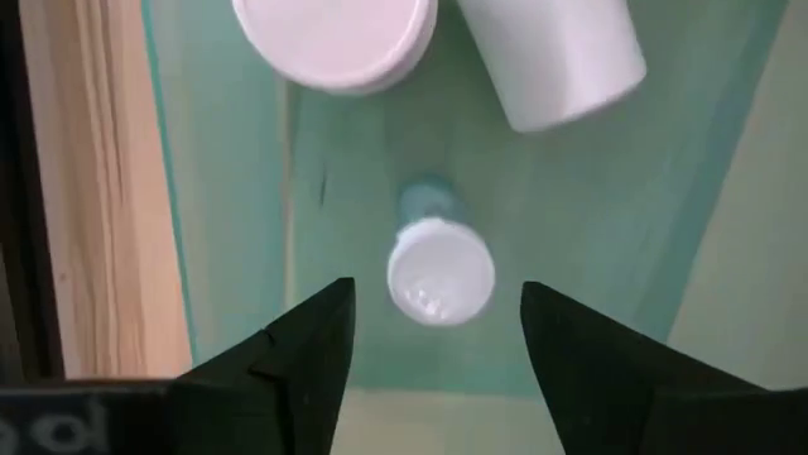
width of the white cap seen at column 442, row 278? Just about 2.5cm.
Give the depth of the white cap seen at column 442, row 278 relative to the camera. Estimated at 9.6cm.
